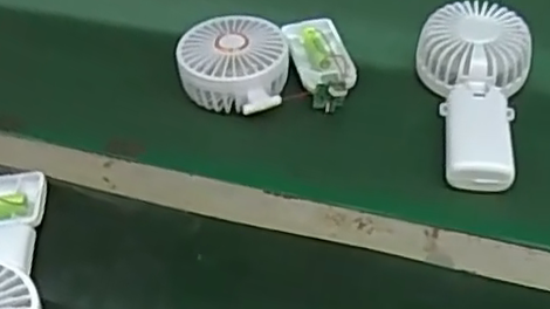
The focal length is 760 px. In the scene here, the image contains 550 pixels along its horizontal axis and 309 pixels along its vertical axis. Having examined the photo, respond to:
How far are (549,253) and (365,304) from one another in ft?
0.419

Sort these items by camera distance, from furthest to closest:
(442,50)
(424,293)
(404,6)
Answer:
(404,6) → (442,50) → (424,293)

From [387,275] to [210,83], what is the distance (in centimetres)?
21.3

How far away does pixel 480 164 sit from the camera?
1.695ft

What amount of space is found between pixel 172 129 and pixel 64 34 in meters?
0.157

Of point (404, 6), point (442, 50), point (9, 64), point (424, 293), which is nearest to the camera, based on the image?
point (424, 293)

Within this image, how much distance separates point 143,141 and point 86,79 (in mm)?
88

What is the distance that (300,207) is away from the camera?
51.4cm

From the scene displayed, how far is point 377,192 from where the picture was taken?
24.15 inches

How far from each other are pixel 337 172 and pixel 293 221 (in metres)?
0.118

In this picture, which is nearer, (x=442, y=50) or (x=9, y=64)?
(x=442, y=50)

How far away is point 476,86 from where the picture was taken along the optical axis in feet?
1.860

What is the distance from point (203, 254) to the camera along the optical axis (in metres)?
0.487

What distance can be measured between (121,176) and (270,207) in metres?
0.117

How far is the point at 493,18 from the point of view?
59.8 centimetres

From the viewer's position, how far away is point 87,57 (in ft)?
2.196

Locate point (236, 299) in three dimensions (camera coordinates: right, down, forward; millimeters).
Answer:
(-23, 88, 460)

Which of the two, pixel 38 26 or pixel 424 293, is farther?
pixel 38 26

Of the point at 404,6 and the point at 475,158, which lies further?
the point at 404,6

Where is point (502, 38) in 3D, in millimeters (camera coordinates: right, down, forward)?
(177, -91, 588)

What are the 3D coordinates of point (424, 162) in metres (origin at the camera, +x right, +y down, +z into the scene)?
(0.121, 0.006, 0.613)

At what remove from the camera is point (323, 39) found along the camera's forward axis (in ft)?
2.129

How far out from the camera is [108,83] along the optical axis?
2.144 ft
